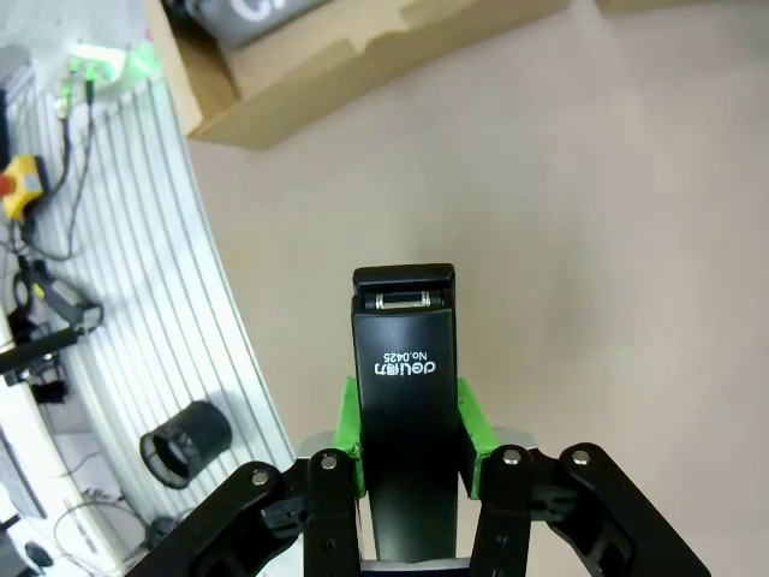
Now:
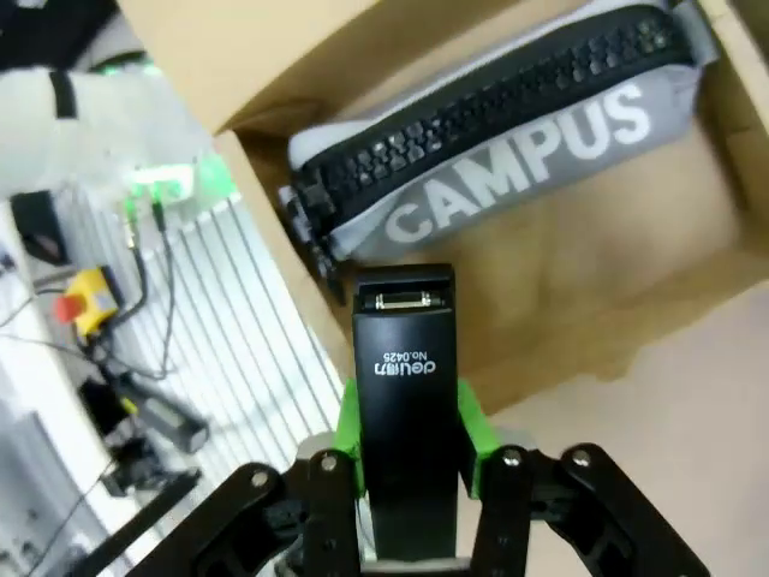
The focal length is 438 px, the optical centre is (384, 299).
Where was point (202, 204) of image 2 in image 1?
[127, 86]
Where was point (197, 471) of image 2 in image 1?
[79, 330]
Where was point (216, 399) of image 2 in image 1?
[113, 277]
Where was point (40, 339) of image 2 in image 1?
out of view
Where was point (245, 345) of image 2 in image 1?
[142, 214]
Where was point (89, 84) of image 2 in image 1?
out of view
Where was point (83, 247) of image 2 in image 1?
[24, 141]
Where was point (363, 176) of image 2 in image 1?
out of view
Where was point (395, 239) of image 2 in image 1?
[239, 20]
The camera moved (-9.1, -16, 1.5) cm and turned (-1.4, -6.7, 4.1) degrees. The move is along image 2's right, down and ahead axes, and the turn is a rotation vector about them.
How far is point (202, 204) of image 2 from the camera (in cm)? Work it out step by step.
Match in image 1: (127, 86)
Lens distortion: too large to triangulate
Depth by eye: about 48.6 cm
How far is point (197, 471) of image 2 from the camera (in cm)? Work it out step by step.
Match in image 1: (79, 330)
Lens distortion: too large to triangulate
Depth by eye: about 48.3 cm
